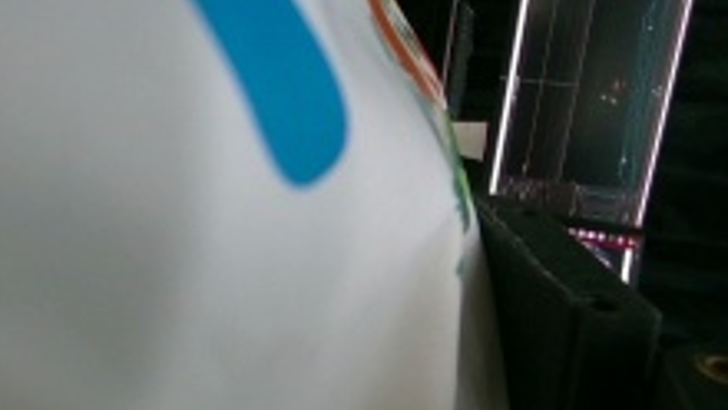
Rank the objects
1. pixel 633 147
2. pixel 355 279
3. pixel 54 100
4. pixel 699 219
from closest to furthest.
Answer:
pixel 54 100 < pixel 355 279 < pixel 633 147 < pixel 699 219

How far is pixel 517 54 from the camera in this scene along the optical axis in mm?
1870

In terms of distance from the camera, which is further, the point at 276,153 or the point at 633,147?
the point at 633,147

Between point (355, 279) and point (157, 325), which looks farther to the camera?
point (355, 279)

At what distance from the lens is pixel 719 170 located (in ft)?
7.667

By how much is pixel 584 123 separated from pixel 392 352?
1916mm

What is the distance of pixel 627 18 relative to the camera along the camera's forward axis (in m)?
1.849

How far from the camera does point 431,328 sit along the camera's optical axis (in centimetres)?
8.8

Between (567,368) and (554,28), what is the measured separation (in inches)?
74.01

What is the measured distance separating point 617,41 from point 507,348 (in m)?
1.905

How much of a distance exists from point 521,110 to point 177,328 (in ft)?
6.266

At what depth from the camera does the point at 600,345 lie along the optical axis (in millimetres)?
85

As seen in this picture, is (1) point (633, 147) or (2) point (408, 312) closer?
(2) point (408, 312)

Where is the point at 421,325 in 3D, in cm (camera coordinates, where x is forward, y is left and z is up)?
(8.7, -0.7, -1.4)

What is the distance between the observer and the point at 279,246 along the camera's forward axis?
0.066m

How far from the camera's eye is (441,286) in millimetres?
90

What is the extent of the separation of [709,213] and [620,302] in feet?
8.188

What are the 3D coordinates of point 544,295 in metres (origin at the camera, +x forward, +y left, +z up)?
(0.091, -0.021, -0.011)

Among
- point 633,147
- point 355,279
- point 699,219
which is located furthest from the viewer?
point 699,219

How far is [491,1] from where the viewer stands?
1988mm

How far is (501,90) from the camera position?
1.894 meters

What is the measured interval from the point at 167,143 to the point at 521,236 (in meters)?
0.059

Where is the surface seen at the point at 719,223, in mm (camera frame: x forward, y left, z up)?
(2376, -1073, -55)
